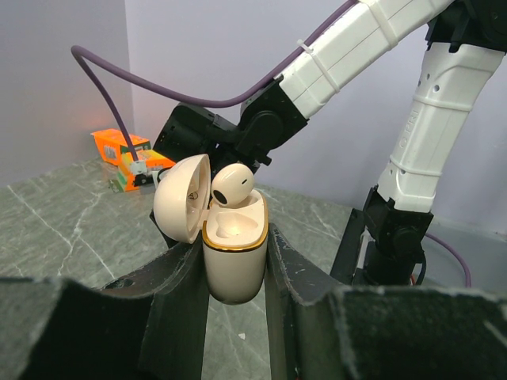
Query: Determine the physical width of the cream earbud.
Result: 1.8 centimetres.
Query: From this vantage point, how far off is the cream charging case?
[1] 11.2 centimetres [2] 42.9 centimetres [3] 5.7 centimetres [4] 21.9 centimetres
Result: 1
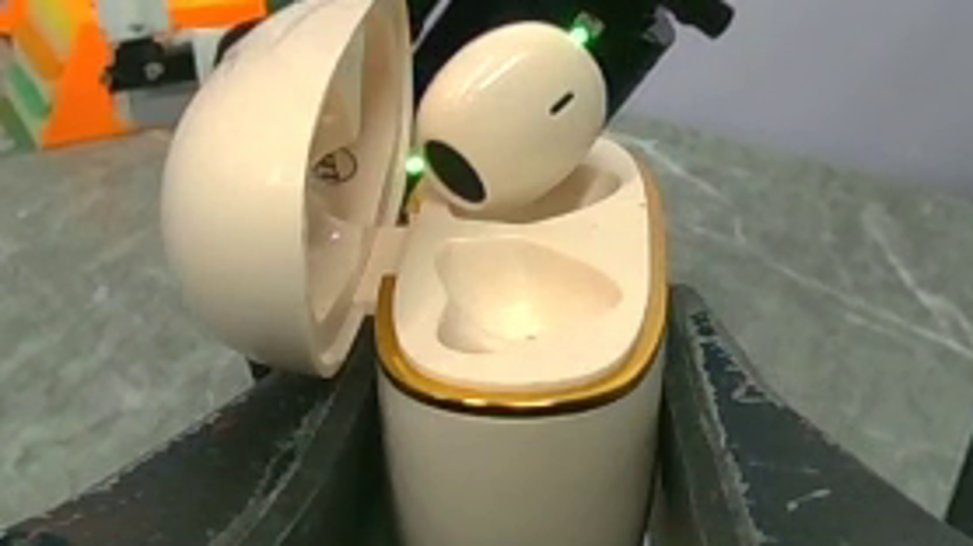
Query: From this vantage point, how far off is the cream earbud?
[1] 12.0 centimetres [2] 22.7 centimetres
Result: 1
